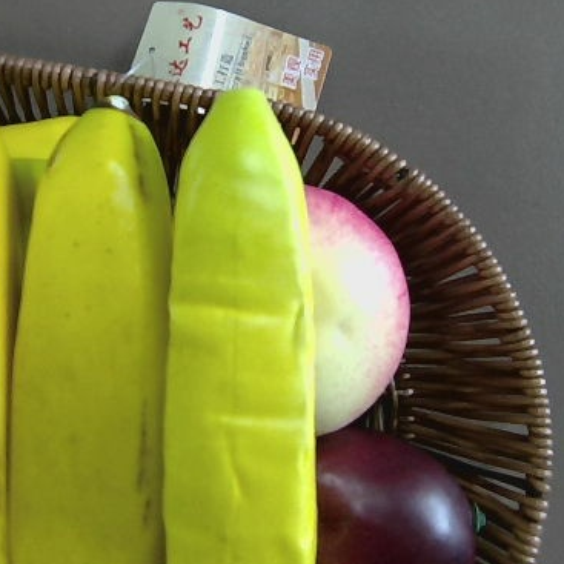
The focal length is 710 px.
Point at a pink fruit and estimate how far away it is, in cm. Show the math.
Pixel: (360, 277)
Endpoints: (355, 206), (365, 410)
Apparent size = √((365 − 355)² + (410 − 206)²) = 204 px
Physical size ≈ 6.0 cm
Distance from the camera = focal length × physical size / apparent size = 710 × 6.0 / 204 = 20.9 cm
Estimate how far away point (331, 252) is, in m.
0.193
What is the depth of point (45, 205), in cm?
17.6
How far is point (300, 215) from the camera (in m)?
0.164
